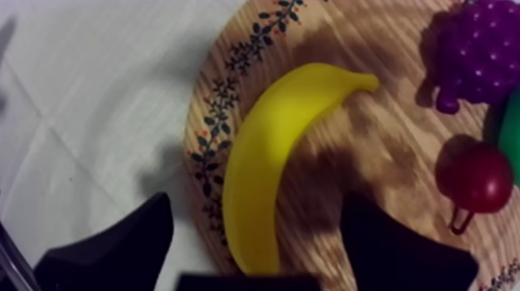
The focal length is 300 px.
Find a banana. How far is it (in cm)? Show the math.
Location: (309, 91)
Opposite edges: (231, 252), (330, 66)
Apparent span = √((330 - 231)² + (252 - 66)²) = 211 px
Real span ≈ 12.3 cm
Depth = focal length · real span / apparent span = 300 · 12.3 / 211 = 17.5 cm
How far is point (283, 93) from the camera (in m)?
0.16
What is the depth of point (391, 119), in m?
0.19
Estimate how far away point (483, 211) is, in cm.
14.9
